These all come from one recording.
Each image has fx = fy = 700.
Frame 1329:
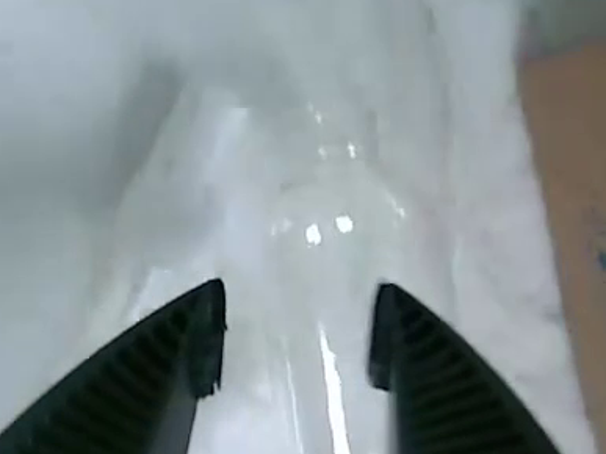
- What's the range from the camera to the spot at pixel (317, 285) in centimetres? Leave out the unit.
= 17.1
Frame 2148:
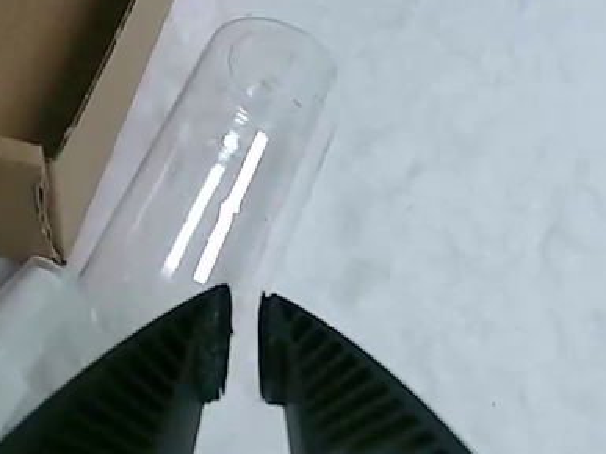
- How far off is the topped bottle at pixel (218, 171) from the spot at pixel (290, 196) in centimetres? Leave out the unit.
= 2.2
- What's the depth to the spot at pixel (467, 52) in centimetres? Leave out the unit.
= 24.2
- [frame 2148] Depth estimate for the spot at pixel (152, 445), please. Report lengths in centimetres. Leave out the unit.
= 9.5
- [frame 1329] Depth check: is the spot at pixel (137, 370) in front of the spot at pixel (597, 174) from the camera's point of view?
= yes
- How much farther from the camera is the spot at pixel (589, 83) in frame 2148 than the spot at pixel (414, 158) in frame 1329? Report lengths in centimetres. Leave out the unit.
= 7.6
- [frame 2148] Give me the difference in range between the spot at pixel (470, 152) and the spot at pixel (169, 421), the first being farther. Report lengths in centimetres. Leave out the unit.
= 12.1
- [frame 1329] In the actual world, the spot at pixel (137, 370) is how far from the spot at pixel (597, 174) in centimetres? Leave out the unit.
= 10.4
